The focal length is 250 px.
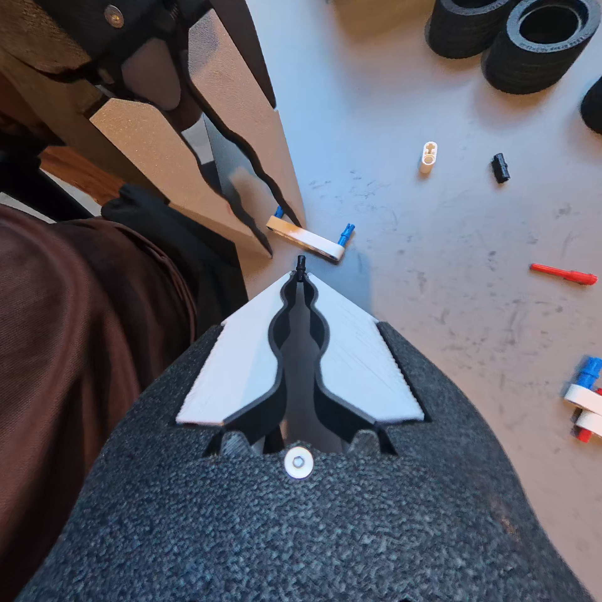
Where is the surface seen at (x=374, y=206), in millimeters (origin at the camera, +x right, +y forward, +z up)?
(47, 161, 60)

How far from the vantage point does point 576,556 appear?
11.1cm

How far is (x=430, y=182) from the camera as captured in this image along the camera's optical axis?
155 millimetres

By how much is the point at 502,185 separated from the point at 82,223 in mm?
360

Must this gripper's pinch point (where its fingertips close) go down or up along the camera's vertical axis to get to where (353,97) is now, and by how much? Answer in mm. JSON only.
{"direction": "up", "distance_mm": 129}

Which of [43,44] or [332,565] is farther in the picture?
[43,44]

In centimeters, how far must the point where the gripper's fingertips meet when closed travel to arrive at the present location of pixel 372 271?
4.4

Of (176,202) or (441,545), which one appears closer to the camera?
(441,545)

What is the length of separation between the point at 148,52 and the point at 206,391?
14.7 cm

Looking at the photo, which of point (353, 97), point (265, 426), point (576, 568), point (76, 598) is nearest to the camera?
point (76, 598)

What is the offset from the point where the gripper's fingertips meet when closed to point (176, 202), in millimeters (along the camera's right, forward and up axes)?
(-62, -27, 35)

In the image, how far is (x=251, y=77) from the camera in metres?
0.116

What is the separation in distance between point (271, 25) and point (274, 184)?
173mm

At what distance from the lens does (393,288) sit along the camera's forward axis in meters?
0.149

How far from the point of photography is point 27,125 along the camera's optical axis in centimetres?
21.7

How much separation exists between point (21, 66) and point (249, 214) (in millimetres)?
112

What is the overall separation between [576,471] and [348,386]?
13.2 centimetres

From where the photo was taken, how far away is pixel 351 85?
7.07 inches

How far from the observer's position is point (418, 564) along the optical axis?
0.040 meters

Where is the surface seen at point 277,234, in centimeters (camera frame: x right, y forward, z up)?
(-1.6, 17.2, 4.5)

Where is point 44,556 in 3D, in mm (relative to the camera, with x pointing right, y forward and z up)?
(-157, 154, -156)

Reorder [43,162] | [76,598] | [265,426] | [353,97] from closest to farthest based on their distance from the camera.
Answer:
[76,598] → [265,426] → [353,97] → [43,162]

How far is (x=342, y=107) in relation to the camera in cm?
17.8

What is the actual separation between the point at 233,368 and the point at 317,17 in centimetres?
27.2

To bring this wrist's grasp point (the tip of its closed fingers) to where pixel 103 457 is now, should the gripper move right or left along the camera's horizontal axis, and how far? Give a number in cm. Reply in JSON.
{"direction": "left", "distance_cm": 4.3}

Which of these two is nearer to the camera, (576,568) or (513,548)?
(513,548)

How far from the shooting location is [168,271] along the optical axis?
265 millimetres
